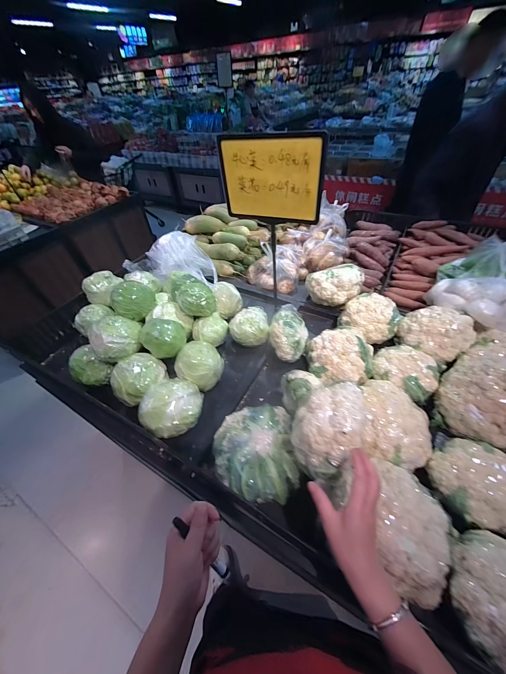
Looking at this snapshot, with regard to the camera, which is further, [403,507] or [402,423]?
[402,423]

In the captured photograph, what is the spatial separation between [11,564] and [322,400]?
2015 mm

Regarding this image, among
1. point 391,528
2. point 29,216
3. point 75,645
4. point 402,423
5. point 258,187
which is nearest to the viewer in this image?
point 391,528

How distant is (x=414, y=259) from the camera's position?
1053mm

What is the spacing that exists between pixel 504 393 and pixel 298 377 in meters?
0.472

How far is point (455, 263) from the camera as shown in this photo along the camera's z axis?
36.27 inches

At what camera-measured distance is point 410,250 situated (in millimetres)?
1173

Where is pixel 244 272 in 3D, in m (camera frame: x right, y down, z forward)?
(-0.042, -0.332, 1.262)

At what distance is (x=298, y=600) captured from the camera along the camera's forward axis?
106.1 centimetres

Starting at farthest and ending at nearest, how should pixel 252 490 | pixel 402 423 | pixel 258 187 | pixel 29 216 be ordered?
pixel 29 216 > pixel 258 187 > pixel 402 423 > pixel 252 490

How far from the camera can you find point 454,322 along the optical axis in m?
0.748

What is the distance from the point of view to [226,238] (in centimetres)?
121.0

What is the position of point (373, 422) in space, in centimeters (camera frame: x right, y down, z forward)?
(29.0, 20.7, 59.3)

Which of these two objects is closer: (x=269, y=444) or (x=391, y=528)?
(x=391, y=528)

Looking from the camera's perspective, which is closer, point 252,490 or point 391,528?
point 391,528

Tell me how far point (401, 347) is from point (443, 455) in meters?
0.313

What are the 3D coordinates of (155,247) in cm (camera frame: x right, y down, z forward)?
(-45.2, -41.7, 113.6)

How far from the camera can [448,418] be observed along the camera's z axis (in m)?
0.653

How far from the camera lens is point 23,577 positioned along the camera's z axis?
1329mm

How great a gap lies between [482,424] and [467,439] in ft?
0.184

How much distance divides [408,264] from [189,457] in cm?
114.8

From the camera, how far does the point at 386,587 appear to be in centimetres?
32.7

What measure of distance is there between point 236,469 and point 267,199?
730mm
